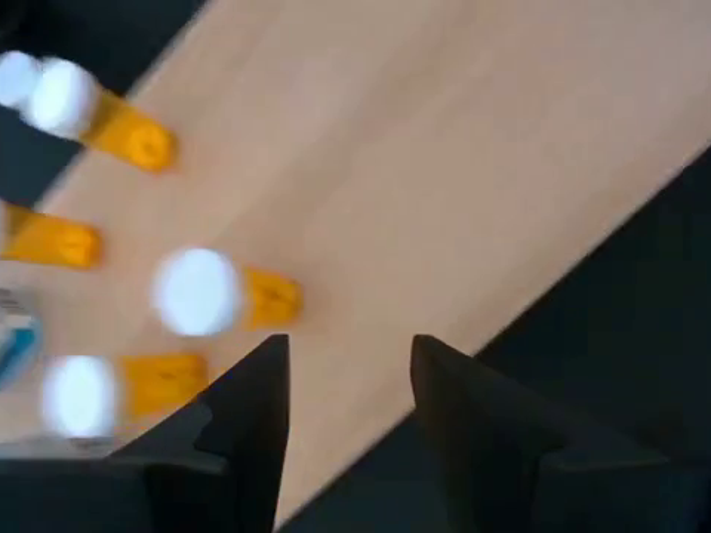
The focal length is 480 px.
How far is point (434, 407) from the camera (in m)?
0.09
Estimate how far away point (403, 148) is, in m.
0.18
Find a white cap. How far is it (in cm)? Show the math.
Position in the image: (196, 283)
Endpoints: (197, 249), (197, 335)
Span in the image = 335 - 249 = 86 px
Physical span ≈ 2.5 cm
Distance from the camera = focal length × physical span / span in the image = 480 × 2.5 / 86 = 14.0 cm
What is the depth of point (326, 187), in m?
0.19
